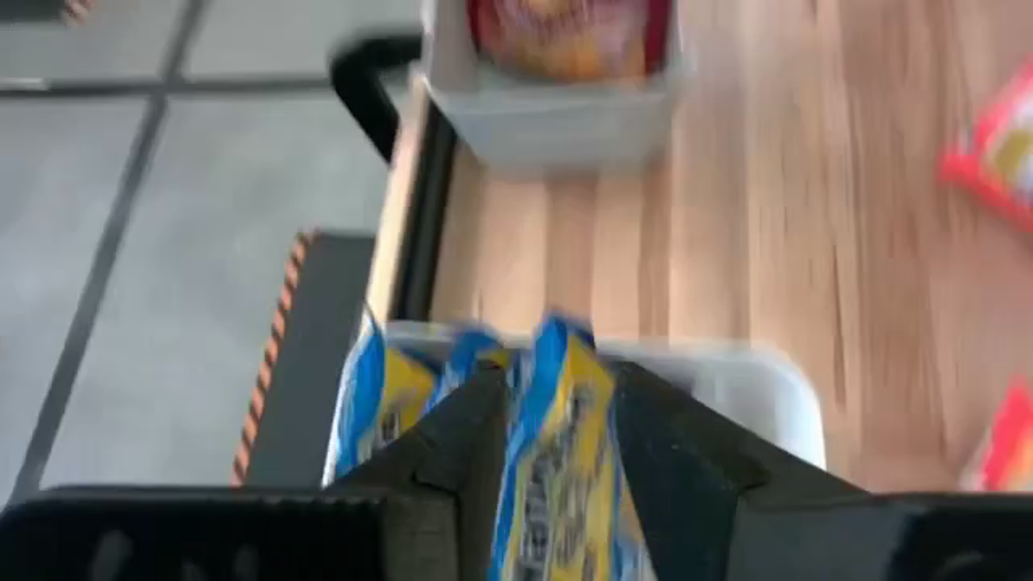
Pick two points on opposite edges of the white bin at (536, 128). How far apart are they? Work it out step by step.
Actual size ≈ 13.0 cm
Edges: (428, 87), (681, 87)
Size in the image = 681 - 428 = 253 px
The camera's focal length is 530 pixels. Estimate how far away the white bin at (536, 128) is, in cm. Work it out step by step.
Distance from the camera = focal length × actual size / size in the image = 530 × 13.0 / 253 = 27.2 cm
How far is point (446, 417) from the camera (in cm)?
7.8
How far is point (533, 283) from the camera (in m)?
0.310
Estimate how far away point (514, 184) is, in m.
0.331
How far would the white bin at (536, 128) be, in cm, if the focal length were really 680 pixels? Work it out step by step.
Distance from the camera = focal length × actual size / size in the image = 680 × 13.0 / 253 = 34.9 cm
